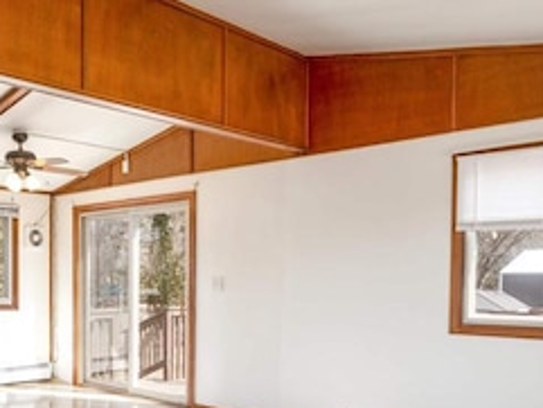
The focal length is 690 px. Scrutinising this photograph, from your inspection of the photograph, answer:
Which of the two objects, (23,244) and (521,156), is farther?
(23,244)

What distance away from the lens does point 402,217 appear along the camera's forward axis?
18.1 feet

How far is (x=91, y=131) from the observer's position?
669 centimetres

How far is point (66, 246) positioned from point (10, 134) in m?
2.13

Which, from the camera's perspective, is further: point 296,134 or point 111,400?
point 111,400

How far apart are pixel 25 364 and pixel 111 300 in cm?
135

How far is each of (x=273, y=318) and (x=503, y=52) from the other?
8.79 feet

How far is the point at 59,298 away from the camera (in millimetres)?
8166

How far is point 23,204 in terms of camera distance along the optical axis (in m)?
8.05

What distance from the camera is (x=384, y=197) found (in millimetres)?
5611

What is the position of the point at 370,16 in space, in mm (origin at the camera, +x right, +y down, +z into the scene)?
(579, -1141, 4720)

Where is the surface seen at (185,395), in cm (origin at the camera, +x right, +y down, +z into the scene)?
(-87, 195, 679)

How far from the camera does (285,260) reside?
6.12 m

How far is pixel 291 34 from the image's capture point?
5256 millimetres

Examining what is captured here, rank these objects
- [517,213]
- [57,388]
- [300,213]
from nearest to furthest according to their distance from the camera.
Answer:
[517,213], [300,213], [57,388]

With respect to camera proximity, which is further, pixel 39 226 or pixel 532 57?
pixel 39 226

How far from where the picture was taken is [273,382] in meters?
6.07

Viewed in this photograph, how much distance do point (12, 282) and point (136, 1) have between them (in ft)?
15.7

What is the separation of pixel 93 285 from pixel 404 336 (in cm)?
405

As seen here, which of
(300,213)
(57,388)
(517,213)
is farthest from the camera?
(57,388)

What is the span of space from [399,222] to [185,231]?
2348mm

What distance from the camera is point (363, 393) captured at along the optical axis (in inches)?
217

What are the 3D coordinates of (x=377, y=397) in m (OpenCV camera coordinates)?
(0.81, 1.53, 5.45)
